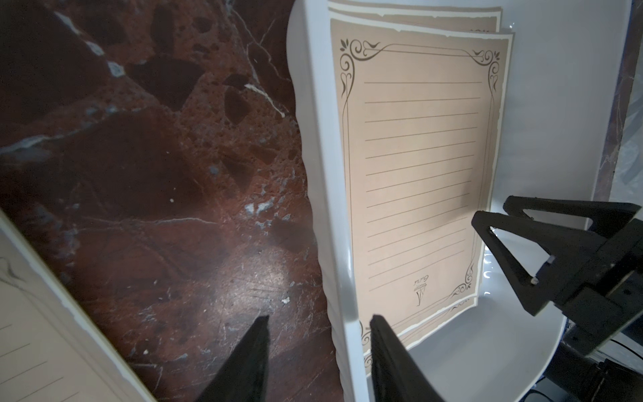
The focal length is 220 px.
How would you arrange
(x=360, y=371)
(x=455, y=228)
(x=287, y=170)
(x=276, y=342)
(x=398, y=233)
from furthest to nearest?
1. (x=455, y=228)
2. (x=398, y=233)
3. (x=276, y=342)
4. (x=287, y=170)
5. (x=360, y=371)

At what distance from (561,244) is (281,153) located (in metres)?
0.191

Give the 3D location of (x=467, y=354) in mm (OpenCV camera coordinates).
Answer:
(163, 160, 249)

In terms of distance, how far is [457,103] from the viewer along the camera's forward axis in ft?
0.639

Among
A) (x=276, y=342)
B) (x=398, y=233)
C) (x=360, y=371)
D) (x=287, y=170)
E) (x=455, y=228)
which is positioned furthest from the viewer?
(x=455, y=228)

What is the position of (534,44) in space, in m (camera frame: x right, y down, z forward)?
(0.183, -0.125, 0.192)

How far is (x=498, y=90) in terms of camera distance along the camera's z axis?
21.0 cm

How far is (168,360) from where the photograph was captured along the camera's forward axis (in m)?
0.141

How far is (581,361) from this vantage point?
0.352m

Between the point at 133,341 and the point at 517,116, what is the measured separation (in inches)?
13.52

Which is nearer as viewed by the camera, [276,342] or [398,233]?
[276,342]

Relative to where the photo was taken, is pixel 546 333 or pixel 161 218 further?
pixel 546 333

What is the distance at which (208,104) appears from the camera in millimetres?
123

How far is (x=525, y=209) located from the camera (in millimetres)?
220

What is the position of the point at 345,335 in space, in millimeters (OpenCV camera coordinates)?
(11, 56, 100)

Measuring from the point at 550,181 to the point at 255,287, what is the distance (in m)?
0.274

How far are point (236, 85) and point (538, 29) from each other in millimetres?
247

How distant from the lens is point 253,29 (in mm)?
125

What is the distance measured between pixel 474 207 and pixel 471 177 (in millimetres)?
33

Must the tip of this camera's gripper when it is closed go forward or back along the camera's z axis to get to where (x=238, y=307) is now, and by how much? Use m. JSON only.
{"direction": "forward", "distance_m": 0.058}

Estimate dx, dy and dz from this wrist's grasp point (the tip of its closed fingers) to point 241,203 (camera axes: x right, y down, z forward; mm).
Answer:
(-49, -48, 45)

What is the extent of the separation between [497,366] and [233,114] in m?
0.334

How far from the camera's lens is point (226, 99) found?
12.6cm

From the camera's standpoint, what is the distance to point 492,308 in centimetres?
27.2

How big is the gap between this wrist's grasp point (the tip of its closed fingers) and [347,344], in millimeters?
17

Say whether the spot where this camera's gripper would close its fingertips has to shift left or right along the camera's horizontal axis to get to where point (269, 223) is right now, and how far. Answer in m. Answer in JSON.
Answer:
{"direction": "left", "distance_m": 0.034}

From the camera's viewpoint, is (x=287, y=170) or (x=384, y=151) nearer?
(x=287, y=170)
